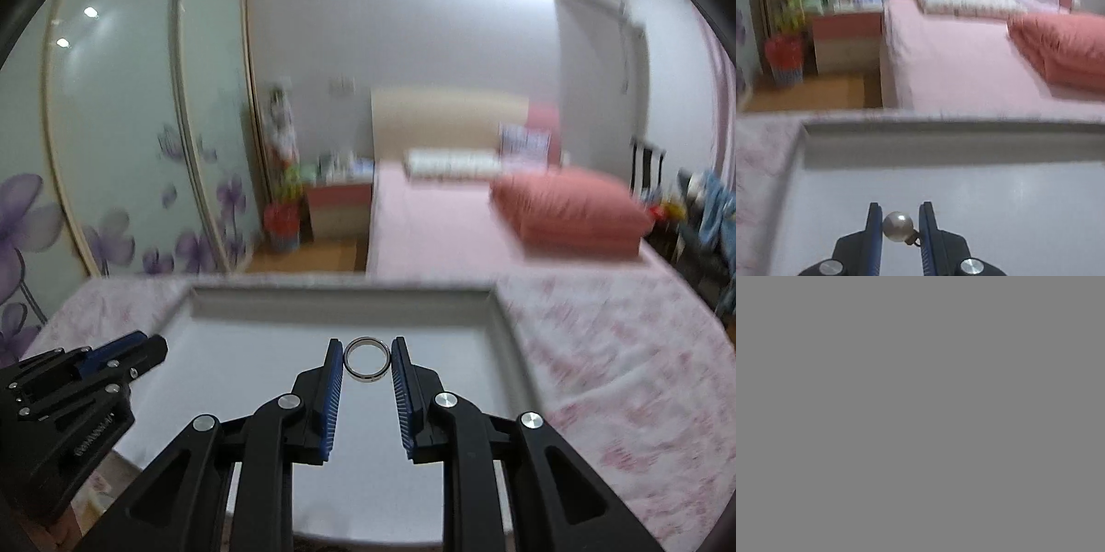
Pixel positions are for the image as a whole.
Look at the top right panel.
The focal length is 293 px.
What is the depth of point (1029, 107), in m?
0.917
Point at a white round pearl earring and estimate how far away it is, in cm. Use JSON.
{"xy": [899, 225], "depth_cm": 12.6}
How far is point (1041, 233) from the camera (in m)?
0.202
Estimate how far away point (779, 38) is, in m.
1.719
